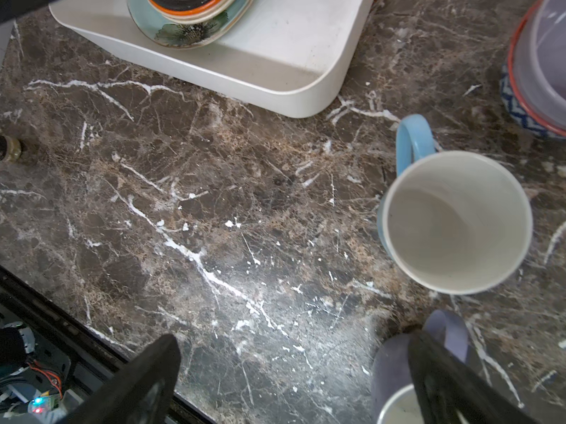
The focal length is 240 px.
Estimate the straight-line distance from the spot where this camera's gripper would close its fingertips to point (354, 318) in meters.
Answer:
0.187

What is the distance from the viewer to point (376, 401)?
184 millimetres

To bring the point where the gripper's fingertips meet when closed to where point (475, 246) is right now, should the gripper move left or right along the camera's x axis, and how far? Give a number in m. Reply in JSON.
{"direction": "right", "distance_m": 0.136}

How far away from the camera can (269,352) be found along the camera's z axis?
0.924 feet

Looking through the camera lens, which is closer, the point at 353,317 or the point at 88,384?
the point at 353,317

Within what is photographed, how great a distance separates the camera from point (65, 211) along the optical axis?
0.380 m

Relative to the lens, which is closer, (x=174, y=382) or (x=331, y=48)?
(x=174, y=382)

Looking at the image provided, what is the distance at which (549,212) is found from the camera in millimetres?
209

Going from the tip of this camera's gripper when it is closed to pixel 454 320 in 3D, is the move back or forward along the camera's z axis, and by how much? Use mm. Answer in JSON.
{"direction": "forward", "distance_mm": 81}

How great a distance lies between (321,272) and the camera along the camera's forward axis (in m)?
0.267

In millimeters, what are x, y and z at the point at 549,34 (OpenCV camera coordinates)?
(202, -126, 169)

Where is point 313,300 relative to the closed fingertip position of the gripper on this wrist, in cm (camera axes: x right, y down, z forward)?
(3.2, 4.4, 17.4)

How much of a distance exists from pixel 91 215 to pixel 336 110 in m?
0.373

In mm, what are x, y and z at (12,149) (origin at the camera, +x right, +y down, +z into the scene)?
(-426, -92, 398)

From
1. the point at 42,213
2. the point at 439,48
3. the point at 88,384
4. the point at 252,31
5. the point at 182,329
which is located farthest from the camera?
the point at 42,213

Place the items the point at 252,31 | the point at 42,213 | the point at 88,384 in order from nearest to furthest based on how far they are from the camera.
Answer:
the point at 252,31
the point at 88,384
the point at 42,213

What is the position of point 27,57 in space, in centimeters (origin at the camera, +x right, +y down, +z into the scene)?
(-42.2, -24.0, 41.5)

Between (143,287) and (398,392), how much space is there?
1.053 ft

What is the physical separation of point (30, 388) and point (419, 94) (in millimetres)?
660

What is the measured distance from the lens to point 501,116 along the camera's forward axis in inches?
8.73

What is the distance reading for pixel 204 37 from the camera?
0.295 meters

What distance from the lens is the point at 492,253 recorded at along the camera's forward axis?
0.144 metres

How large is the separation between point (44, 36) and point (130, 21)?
173 millimetres

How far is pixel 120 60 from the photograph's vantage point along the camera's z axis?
14.08 inches

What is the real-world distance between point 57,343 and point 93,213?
0.609 feet

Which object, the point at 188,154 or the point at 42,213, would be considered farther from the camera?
the point at 42,213

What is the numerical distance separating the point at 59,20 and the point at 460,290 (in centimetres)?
45.7
